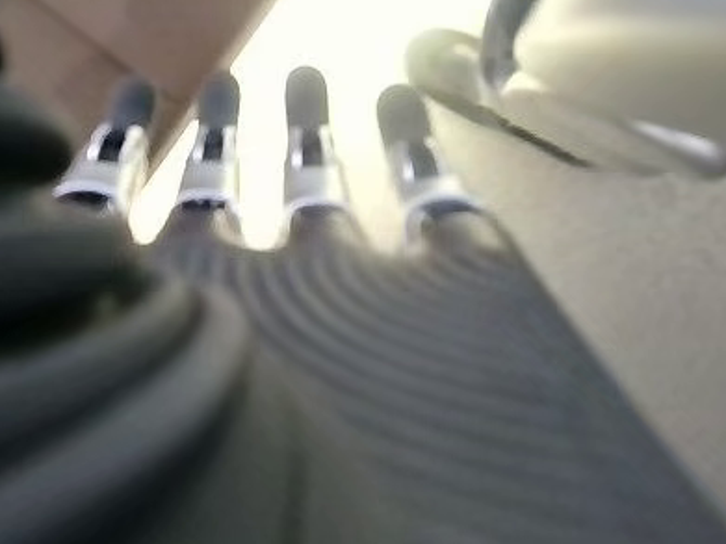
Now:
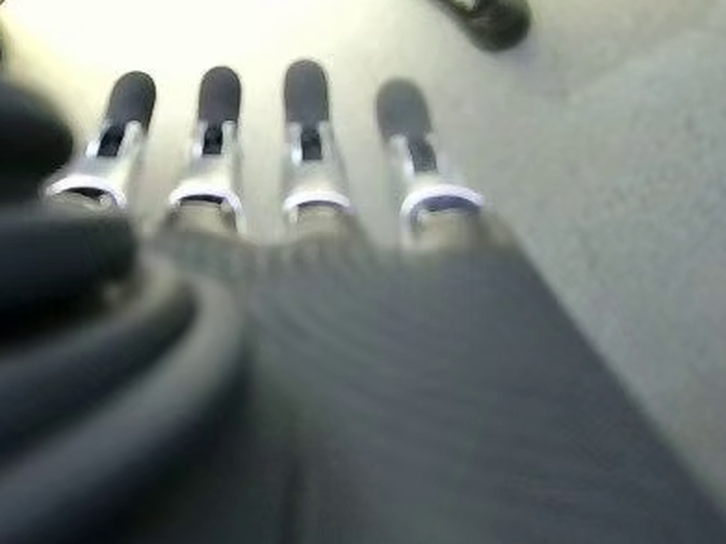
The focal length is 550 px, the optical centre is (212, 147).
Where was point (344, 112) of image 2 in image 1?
hidden
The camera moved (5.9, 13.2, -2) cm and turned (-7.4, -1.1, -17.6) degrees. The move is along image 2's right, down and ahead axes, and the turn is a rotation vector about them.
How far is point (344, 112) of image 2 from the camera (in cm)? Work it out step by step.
Same point in image 1: hidden, so can't triangulate
Depth by eye ≈ 50.8 cm
